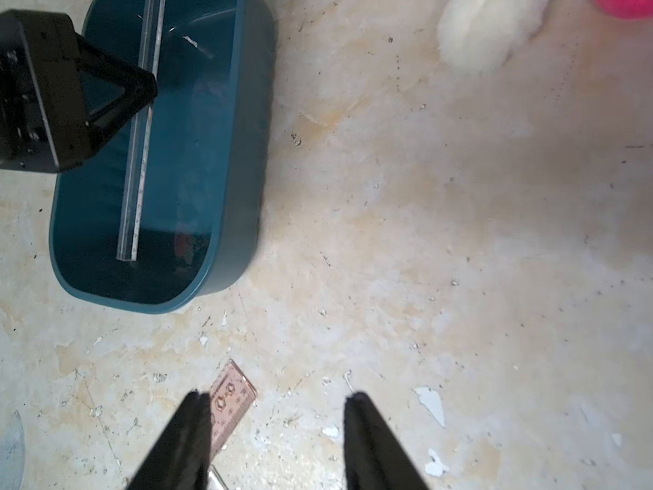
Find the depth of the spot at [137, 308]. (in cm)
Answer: Depth: 21.5 centimeters.
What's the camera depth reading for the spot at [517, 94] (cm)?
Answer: Roughly 21.5 centimeters.
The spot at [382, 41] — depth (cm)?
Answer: It's about 24.2 centimeters away.
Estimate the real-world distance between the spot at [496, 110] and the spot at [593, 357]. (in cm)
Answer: Best guess: 12.6 centimeters.
